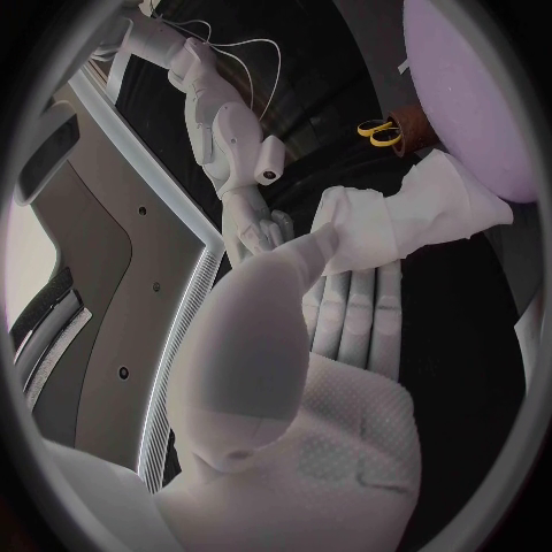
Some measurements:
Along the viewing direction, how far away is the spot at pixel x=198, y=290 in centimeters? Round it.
About 133 centimetres.
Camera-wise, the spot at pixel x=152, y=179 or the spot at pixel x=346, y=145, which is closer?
The spot at pixel x=346, y=145, by the look of it.
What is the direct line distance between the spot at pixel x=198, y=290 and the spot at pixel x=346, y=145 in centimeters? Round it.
approx 155 centimetres
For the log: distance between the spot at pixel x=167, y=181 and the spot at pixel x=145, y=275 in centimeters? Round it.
Roughly 76 centimetres.
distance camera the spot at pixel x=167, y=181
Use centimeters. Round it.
120 centimetres or so.
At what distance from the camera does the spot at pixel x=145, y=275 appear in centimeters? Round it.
Roughly 101 centimetres from the viewpoint.
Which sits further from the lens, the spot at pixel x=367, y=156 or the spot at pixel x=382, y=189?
Looks like the spot at pixel x=367, y=156.
